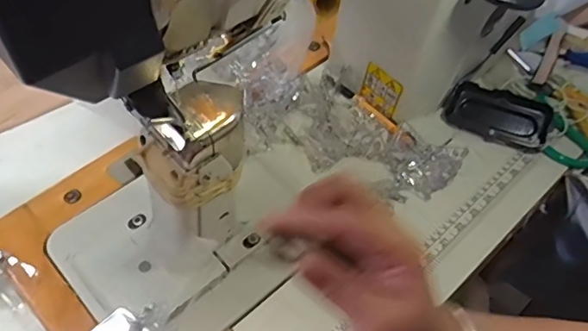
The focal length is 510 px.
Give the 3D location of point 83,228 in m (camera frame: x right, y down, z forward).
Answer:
(-0.196, 0.059, 0.478)

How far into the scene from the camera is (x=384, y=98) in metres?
0.575

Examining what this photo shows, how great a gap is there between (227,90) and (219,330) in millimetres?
210

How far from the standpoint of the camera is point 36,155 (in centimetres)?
55.6

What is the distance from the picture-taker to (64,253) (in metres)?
0.467

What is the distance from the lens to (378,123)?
55.8cm

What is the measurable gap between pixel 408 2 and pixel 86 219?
0.366m

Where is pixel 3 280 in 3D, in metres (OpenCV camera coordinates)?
(-0.259, 0.103, 0.459)

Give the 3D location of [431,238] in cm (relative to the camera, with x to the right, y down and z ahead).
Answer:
(13.5, 7.1, 50.4)

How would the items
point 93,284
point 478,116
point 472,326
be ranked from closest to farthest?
point 472,326, point 93,284, point 478,116

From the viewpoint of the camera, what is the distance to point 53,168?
534 mm

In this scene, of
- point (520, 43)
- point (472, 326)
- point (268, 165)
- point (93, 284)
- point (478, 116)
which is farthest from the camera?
point (520, 43)

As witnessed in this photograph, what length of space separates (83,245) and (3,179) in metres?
0.143

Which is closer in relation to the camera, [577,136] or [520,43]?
[577,136]

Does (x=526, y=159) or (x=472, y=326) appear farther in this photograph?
(x=526, y=159)

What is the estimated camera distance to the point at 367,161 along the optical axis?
1.819 ft

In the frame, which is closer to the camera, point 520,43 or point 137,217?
point 137,217

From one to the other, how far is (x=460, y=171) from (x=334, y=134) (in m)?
0.141

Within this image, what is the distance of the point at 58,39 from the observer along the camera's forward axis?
193 mm

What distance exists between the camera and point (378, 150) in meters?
0.564

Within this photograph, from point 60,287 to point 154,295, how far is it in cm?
8.5

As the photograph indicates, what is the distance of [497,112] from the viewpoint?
58.8 cm

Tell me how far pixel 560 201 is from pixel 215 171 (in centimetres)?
41.7
